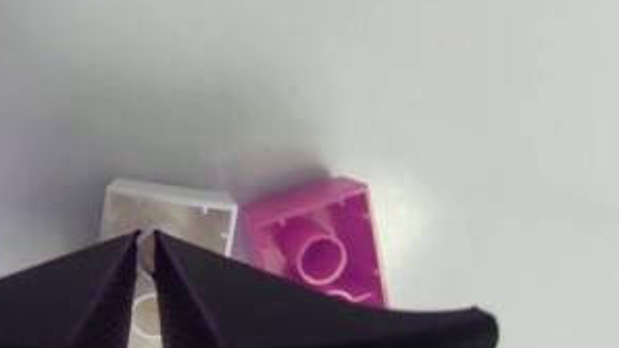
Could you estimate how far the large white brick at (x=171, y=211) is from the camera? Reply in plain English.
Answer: Close to 14.6 cm.
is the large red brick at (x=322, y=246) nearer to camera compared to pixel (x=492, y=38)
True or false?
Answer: True.
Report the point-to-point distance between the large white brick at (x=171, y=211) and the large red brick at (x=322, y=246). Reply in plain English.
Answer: Looks like 5.3 cm.
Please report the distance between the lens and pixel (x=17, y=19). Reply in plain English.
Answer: The camera is 11.0 cm from pixel (x=17, y=19).
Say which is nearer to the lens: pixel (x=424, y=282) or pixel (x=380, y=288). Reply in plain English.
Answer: I'd say pixel (x=380, y=288).
